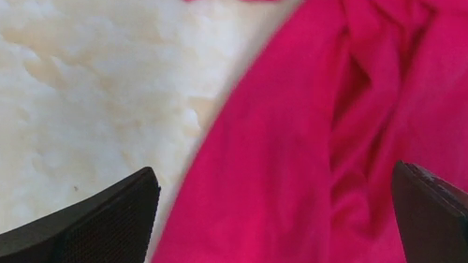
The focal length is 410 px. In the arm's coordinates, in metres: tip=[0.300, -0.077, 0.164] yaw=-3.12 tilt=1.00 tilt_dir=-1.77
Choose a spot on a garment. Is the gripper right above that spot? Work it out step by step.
Garment: at (358, 96)
Spot straight below the gripper: (211, 166)
Error right in the picture ≈ 0.110 m
Error up in the picture ≈ 0.054 m
Picture right, in the arm's axes = (cos(yaw), sin(yaw)) = (cos(-3.12), sin(-3.12)) = (-1.000, -0.022)
Picture up, in the arm's axes = (-sin(yaw), cos(yaw)) = (0.022, -1.000)
Move = error right × picture right + error up × picture up = 0.110 × (-1.000, -0.022) + 0.054 × (0.022, -1.000) = (-0.109, -0.056) m
Target = tip + move = (0.300, -0.077) + (-0.109, -0.056) = (0.191, -0.133) m
Distance to move = √((-0.109)² + (-0.056)²) = 0.123 m
Lined up (within 0.02 m)? 0.123 ≥ 0.02, so no
